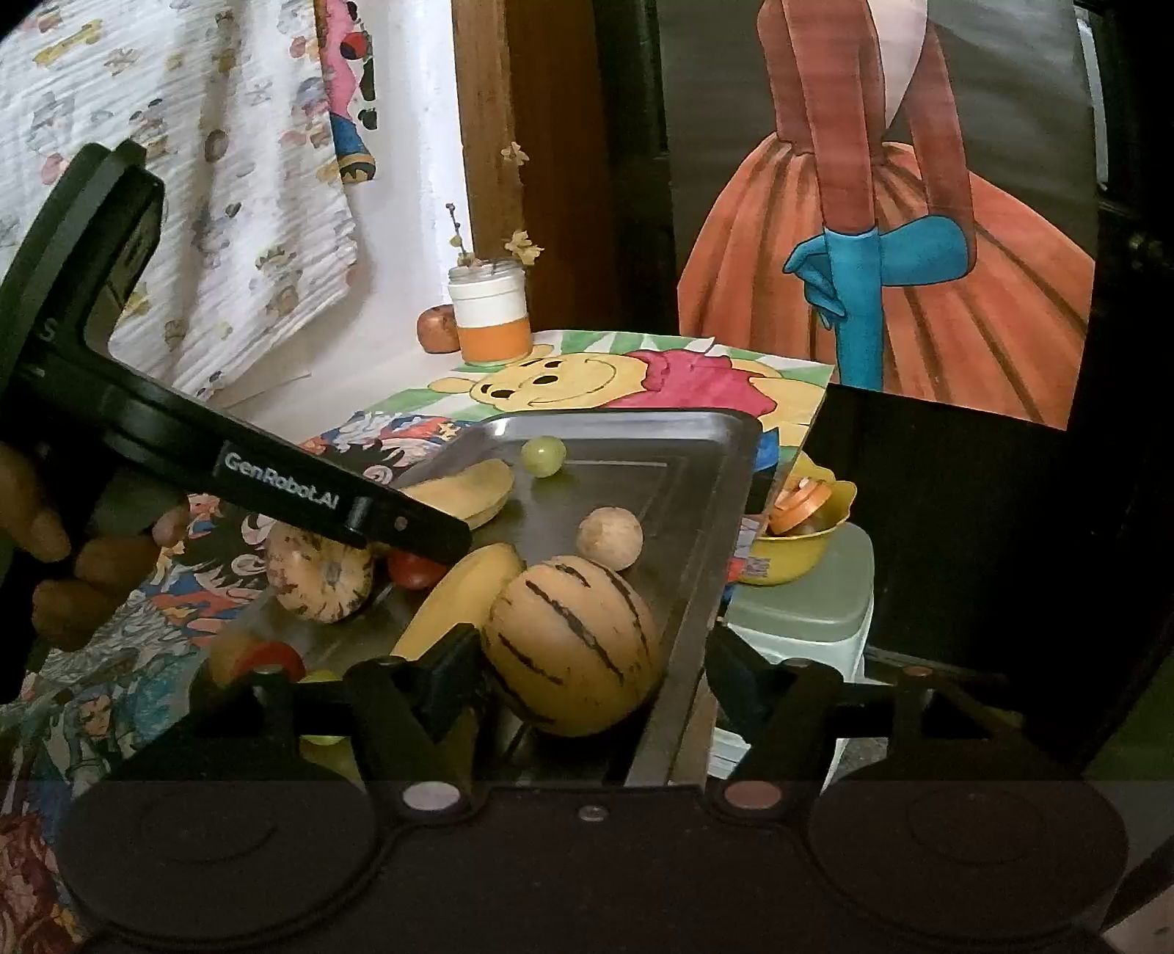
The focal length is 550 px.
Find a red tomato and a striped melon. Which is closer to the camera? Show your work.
Red tomato: pixel (409, 571), depth: about 23.6 cm
Striped melon: pixel (569, 637), depth: about 12.5 cm
Depths: 12.5 < 23.6
Closer to the camera: striped melon
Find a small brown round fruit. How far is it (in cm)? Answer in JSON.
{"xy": [438, 323], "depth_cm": 61.2}
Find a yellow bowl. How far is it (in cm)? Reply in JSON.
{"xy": [776, 561], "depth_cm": 59.2}
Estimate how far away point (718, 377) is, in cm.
46.7
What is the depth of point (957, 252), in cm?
52.4
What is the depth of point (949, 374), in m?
0.606
